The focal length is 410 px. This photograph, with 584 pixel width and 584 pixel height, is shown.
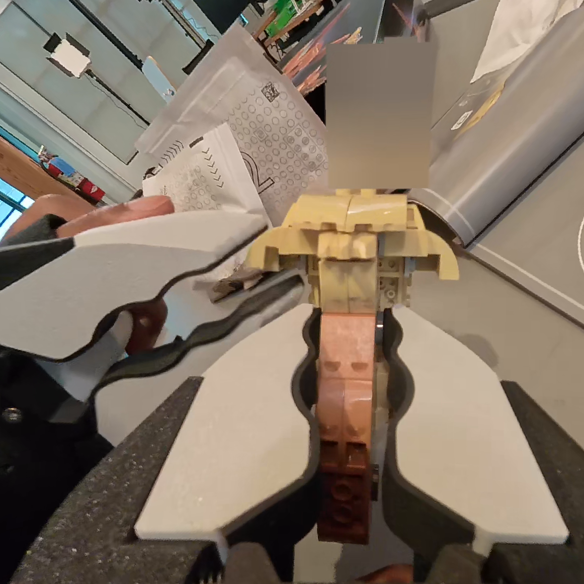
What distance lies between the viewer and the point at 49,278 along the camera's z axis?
0.136m

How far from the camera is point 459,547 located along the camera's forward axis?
0.053 meters

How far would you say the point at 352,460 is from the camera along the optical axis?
0.107 m

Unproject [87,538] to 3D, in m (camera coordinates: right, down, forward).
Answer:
(-0.030, 0.038, 0.063)

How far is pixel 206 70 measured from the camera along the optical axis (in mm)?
346

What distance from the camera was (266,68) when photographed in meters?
0.329

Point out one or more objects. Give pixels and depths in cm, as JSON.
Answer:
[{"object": "rolled grey booklet", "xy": [549, 117], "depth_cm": 19.1}, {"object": "brick model", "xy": [355, 232], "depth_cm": 10.7}]

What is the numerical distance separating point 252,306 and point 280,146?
258mm

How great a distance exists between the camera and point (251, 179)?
0.380 metres

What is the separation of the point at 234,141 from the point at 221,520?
0.351 meters

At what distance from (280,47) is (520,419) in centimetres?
453.6

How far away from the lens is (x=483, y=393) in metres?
0.083

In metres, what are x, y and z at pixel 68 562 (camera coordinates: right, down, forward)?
(-0.031, 0.040, 0.060)

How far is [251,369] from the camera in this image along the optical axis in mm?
97
